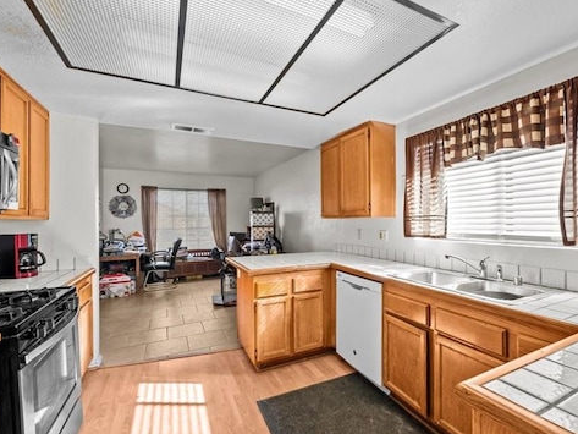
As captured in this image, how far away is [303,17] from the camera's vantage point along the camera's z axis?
1.40 meters

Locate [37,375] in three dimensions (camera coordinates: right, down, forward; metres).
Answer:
(-1.16, 0.74, 1.40)

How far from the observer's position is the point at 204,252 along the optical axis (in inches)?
280

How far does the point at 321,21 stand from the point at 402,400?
91.0 inches

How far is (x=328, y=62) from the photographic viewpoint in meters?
1.79

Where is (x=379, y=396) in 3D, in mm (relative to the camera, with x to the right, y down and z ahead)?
(673, 1329, 2060)

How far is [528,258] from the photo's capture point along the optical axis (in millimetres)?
1732

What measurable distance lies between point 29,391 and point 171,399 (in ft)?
3.41

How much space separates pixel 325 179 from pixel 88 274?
2487mm

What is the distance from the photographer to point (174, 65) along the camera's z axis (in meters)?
1.85

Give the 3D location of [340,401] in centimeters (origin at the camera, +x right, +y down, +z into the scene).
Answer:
(38, 133, 202)

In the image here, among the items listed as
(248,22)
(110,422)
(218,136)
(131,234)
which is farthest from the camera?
(131,234)

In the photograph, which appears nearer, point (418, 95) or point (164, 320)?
point (418, 95)

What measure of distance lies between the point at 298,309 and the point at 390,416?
106cm

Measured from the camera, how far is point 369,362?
7.14ft

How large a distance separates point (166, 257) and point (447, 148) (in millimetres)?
5708

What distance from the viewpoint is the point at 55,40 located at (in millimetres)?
1627

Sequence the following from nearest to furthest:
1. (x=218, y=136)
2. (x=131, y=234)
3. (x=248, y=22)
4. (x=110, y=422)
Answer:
(x=248, y=22) < (x=110, y=422) < (x=218, y=136) < (x=131, y=234)

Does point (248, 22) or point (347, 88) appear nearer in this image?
point (248, 22)

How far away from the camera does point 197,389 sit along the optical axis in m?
2.26

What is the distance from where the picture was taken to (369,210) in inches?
108

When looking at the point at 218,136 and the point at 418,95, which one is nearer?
the point at 418,95

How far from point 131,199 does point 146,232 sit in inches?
30.8
